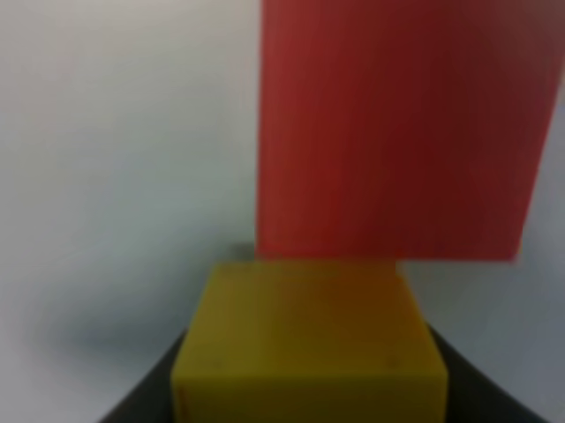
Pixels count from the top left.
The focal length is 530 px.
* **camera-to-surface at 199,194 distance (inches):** 4.9
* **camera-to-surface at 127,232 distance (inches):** 5.0
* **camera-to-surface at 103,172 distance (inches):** 4.8
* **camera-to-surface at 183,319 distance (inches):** 5.5
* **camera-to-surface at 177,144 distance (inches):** 4.7
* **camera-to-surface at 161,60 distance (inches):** 4.4
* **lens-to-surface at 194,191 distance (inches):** 4.9
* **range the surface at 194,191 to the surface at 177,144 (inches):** 0.5
